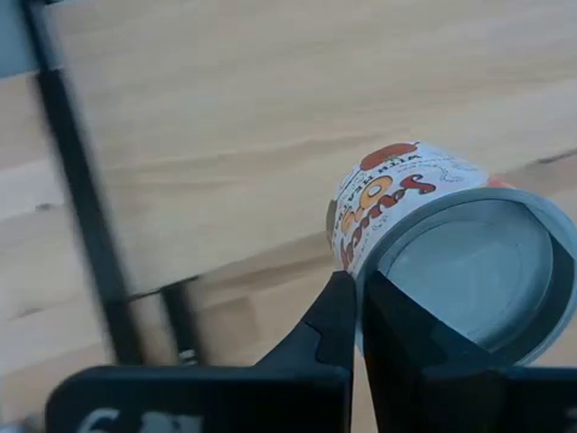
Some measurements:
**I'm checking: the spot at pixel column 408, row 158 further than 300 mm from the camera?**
no

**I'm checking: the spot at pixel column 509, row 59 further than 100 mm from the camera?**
yes

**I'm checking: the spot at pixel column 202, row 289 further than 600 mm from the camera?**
no

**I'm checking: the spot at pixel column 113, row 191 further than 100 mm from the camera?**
yes

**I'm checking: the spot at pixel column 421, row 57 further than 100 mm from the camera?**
yes

